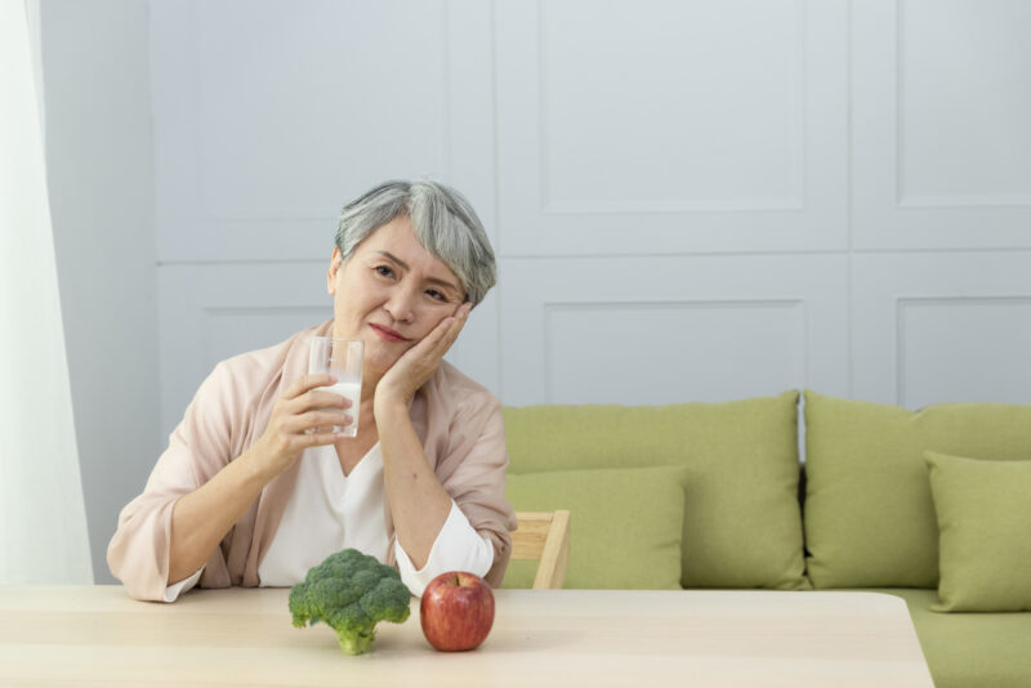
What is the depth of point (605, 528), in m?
4.033
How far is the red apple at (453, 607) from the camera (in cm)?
260.3
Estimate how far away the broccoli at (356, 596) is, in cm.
259.5
